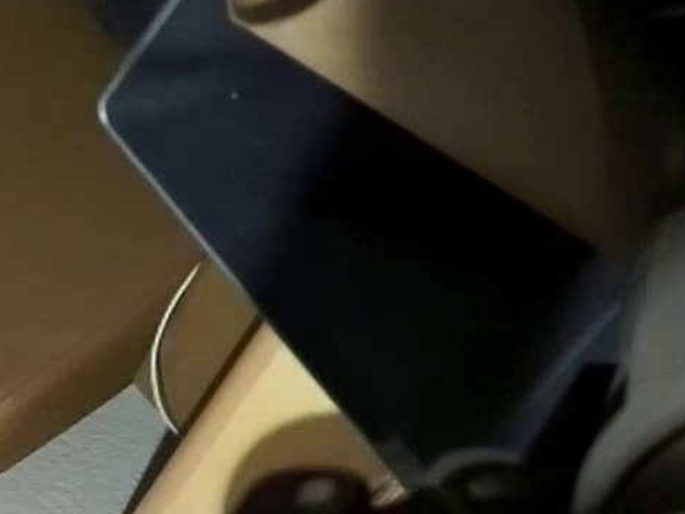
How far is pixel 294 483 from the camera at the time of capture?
121 millimetres

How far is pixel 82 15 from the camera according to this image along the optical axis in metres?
1.01

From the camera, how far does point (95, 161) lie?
3.079 ft

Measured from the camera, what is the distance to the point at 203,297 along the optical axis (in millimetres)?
918

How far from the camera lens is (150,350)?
3.069ft

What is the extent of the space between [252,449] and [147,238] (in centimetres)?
21.8

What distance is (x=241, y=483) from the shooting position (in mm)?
813

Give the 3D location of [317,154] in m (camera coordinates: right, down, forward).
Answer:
(-0.005, -0.024, 0.252)

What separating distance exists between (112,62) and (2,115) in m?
0.11

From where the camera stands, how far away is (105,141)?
0.95m

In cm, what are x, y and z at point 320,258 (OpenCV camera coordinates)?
(-0.4, 0.0, 25.4)

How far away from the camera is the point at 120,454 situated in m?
1.02

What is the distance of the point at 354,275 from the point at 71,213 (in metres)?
0.69

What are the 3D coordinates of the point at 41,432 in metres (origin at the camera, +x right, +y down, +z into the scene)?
(-0.230, 0.139, 0.892)

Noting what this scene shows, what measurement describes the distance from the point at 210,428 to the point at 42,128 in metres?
0.30

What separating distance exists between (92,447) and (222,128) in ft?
2.68

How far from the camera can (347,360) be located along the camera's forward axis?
0.25 metres
